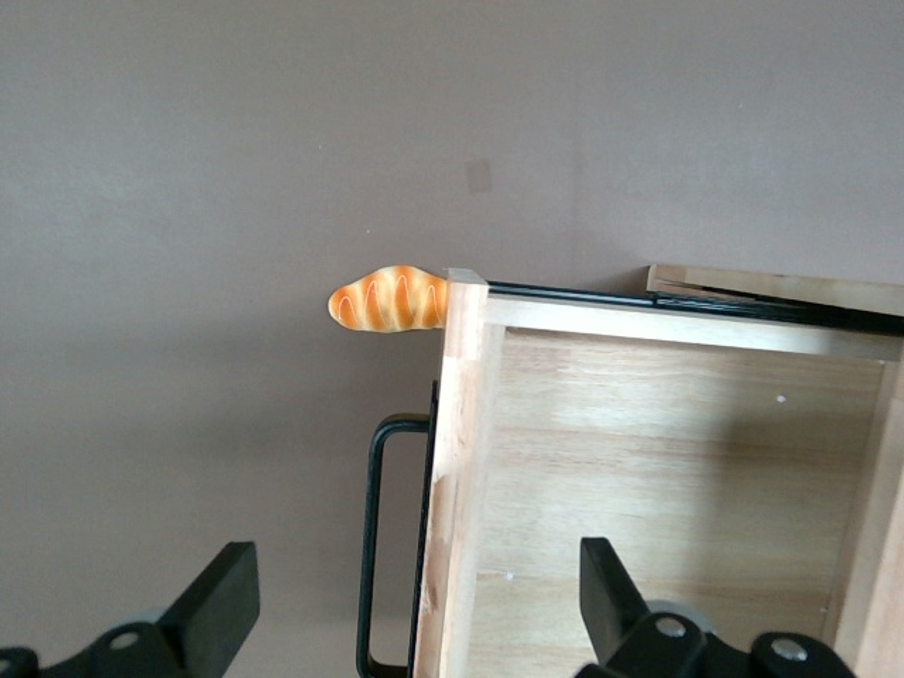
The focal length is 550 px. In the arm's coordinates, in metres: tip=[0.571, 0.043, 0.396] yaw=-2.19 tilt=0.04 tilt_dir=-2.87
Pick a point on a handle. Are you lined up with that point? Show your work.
Handle: at (393, 424)
Where the gripper would land: (430, 329)
Gap right in the image ≈ -0.017 m
Gap up in the image ≈ -0.012 m
Image right, in the arm's axes = (cos(yaw), sin(yaw)) = (cos(-2.19), sin(-2.19)) = (-0.580, -0.814)
Image up, in the arm's axes = (-sin(yaw), cos(yaw)) = (0.814, -0.580)
Move = gap right · image right + gap up · image up = -0.017 · (-0.580, -0.814) + (-0.012) · (0.814, -0.580) = (0.000, 0.021) m
Goal = tip + move = (0.571, 0.043) + (0.000, 0.021) = (0.571, 0.064) m
Distance to move = √(0.000² + 0.021²) = 0.021 m
Lined up (within 0.02 m)? 0.021 ≥ 0.02, so no
